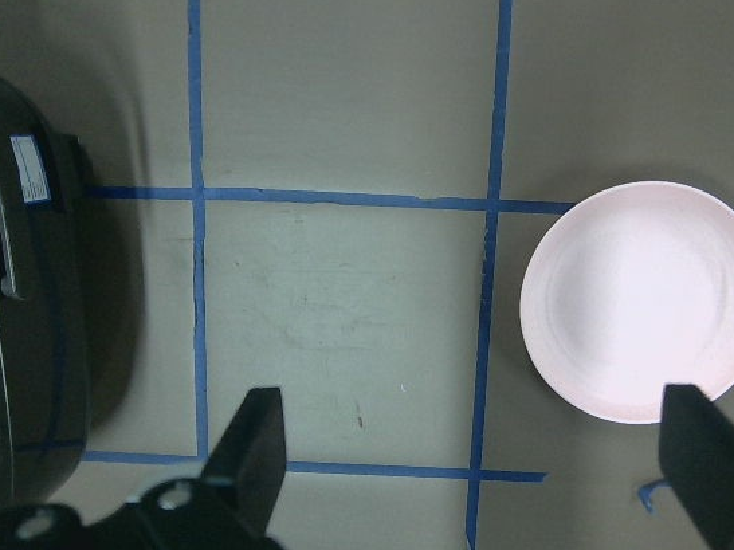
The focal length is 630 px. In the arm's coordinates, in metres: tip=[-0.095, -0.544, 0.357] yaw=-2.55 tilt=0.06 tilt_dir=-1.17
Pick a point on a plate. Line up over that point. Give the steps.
Plate: pixel (646, 302)
Spot straight below the gripper: (445, 232)
Gap right in the picture ≈ 0.163 m
Gap up in the picture ≈ -0.060 m
Picture right, in the arm's axes = (cos(yaw), sin(yaw)) = (cos(-2.55), sin(-2.55)) = (-0.830, -0.558)
Picture up, in the arm's axes = (-sin(yaw), cos(yaw)) = (0.558, -0.830)
Move = gap right × picture right + gap up × picture up = 0.163 × (-0.830, -0.558) + (-0.060) × (0.558, -0.830) = (-0.169, -0.041) m
Target = tip + move = (-0.095, -0.544) + (-0.169, -0.041) = (-0.264, -0.585) m
Distance to move = √((-0.169)² + (-0.041)²) = 0.174 m
Lined up to begin with (within 0.02 m)? 0.174 ≥ 0.02, so no
